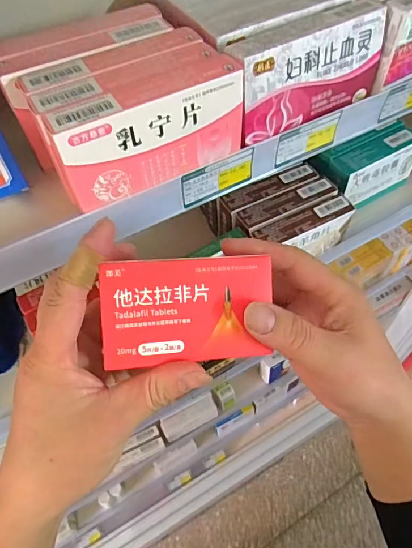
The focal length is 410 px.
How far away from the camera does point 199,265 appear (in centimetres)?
23.6

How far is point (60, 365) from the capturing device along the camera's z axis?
8.45 inches

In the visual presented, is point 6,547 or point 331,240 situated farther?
point 331,240

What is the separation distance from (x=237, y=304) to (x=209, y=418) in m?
0.691

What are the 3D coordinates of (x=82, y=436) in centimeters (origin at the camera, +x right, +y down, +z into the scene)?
(-6.4, 8.5, 21.1)

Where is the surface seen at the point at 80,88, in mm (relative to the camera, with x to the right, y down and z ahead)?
(-85, -125, 283)

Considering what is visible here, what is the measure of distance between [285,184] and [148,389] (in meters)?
0.391

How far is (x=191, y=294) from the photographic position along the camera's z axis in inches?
9.26

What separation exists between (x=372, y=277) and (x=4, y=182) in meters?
0.649

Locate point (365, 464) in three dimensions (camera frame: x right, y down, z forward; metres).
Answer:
(0.116, 0.139, 0.291)

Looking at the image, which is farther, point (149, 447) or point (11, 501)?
point (149, 447)

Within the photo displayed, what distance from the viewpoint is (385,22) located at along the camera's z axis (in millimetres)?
339

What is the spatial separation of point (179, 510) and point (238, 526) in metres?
0.193

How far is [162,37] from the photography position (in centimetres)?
32.4

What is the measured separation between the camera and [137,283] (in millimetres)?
229

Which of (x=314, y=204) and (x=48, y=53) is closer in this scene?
(x=48, y=53)

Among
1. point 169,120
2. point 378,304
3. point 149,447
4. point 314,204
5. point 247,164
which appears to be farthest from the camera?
point 378,304

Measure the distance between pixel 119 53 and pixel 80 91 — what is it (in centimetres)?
5.6

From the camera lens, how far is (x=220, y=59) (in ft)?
0.971

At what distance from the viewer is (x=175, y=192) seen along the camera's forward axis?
1.113 feet

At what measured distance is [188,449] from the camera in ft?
3.469

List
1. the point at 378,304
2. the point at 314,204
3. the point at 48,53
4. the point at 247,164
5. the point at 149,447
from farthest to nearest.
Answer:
1. the point at 378,304
2. the point at 149,447
3. the point at 314,204
4. the point at 247,164
5. the point at 48,53

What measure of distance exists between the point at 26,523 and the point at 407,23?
0.441 meters
